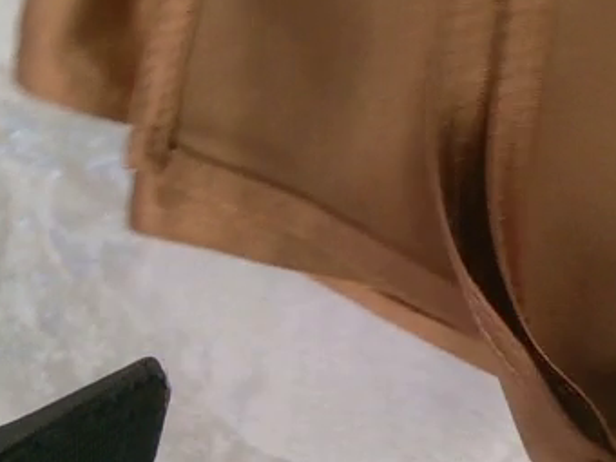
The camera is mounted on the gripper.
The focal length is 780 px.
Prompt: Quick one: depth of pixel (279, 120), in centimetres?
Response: 17.1 cm

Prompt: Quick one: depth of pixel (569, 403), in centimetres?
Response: 14.8 cm

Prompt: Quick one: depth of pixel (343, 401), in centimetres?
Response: 21.4 cm

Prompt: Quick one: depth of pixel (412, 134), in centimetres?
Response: 16.1 cm

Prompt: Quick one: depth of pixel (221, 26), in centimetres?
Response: 16.9 cm

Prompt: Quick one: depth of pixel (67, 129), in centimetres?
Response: 21.2 cm

